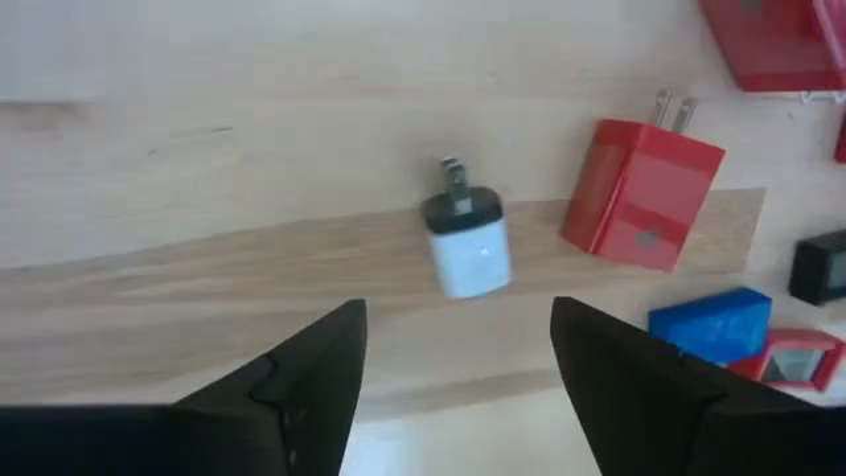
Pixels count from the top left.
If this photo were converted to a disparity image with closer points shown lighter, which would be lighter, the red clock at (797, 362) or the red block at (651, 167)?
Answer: The red block.
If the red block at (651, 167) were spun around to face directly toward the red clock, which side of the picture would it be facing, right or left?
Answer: Right.
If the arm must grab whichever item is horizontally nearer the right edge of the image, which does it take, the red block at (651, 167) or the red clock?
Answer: The red clock.
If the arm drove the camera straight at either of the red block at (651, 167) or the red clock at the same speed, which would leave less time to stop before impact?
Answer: The red block.
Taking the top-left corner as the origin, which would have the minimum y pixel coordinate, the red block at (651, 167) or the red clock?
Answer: The red block.
